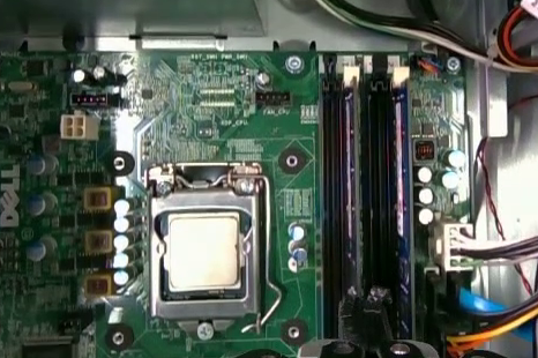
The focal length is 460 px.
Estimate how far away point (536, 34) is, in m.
0.175
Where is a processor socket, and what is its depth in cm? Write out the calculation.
Pixel: (203, 248)
Edges: (204, 213), (204, 289)
Span in pixels = 289 - 213 = 76 px
Real span ≈ 3.2 cm
Depth = focal length · real span / span in pixels = 460 · 3.2 / 76 = 19.4 cm
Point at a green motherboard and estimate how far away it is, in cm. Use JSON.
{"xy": [199, 86], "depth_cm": 20.3}
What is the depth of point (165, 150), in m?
0.201
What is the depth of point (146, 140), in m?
0.200
